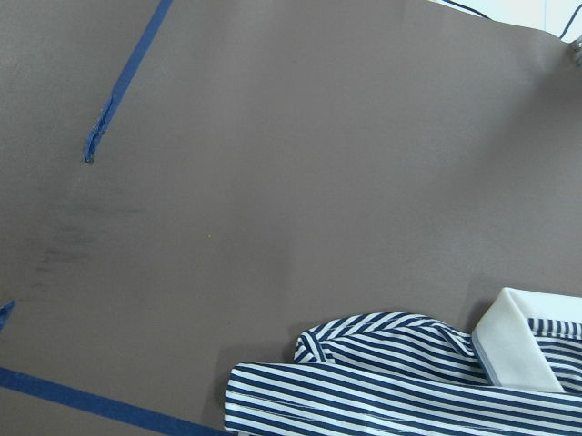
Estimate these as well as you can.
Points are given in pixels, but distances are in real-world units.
Straight-line distance, pixel x=323, y=83 to pixel x=340, y=411: 24.8 cm.
Straight-line distance, pixel x=139, y=356 to pixel x=394, y=21: 34.8 cm.
Straight-line distance, pixel x=270, y=293 to pixel x=13, y=318: 15.8 cm.
The camera sees pixel x=13, y=318 at a depth of 25.7 cm.
From where the picture was taken, pixel x=340, y=411 is about 25.3 cm away.
Pixel x=270, y=293 is at a depth of 28.2 cm.
The estimated depth of pixel x=323, y=83 from the camera is 35.0 cm.
Pixel x=33, y=101 has a depth from the camera of 31.1 cm.
